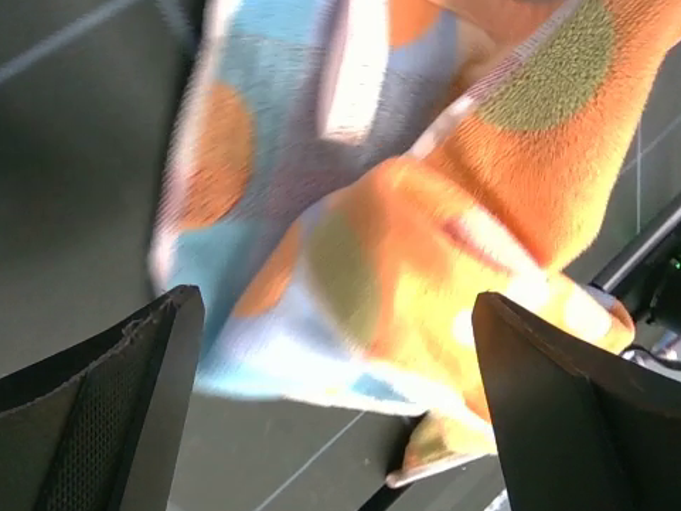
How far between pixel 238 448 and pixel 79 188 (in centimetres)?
13.9

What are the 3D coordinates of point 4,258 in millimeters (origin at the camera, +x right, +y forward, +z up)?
(-94, 156, -1)

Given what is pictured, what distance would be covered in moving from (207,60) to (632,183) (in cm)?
29.3

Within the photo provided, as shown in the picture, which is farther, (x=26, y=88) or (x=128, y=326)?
(x=26, y=88)

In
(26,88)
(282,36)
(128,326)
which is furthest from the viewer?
(282,36)

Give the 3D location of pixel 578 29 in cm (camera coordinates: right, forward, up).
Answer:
(7.5, 16.9, 7.1)

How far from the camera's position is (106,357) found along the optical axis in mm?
95

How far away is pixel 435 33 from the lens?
0.657 feet

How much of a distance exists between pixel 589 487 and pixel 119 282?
14.7 cm

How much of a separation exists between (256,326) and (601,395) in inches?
4.82

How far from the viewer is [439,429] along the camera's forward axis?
30.3cm

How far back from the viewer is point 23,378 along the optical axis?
0.086 metres

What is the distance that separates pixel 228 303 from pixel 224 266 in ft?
0.044

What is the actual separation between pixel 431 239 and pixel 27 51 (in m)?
0.122

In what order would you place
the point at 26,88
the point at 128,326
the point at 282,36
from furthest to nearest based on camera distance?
the point at 282,36 → the point at 26,88 → the point at 128,326

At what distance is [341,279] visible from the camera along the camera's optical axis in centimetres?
17.8

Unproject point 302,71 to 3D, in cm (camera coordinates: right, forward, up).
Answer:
(-1.2, 17.9, 6.0)

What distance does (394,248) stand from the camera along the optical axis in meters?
0.175

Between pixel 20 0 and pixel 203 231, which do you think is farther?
pixel 203 231

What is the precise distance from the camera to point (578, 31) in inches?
6.67

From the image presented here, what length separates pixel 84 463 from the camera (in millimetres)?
84

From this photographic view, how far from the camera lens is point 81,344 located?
0.102 meters

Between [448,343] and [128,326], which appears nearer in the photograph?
[128,326]
